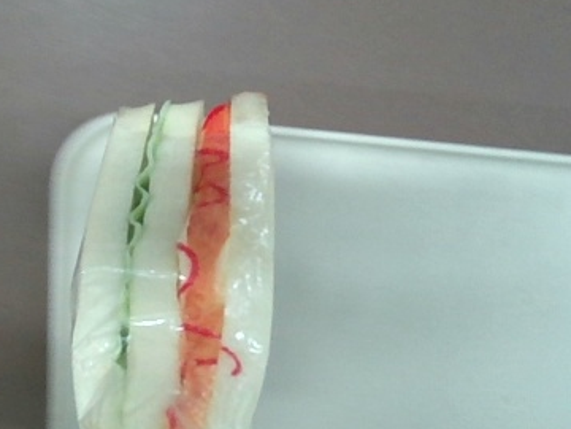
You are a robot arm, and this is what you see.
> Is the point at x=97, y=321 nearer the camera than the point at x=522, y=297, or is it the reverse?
the point at x=97, y=321
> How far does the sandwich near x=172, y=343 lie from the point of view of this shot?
~0.129 m
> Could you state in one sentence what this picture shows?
The picture shows a wrapped sandwich-like item with green and orange-red fillings on a white tray.
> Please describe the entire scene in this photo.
A sandwich-like item with white layers, a wavy green filling and an orange-red filling stands at the left side of a white tray. It appears to be covered in clear, shiny wrapping with red markings. The tray has rounded corners and rests on a plain greyish-brown surface.
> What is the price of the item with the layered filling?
The photo cannot tell its price.
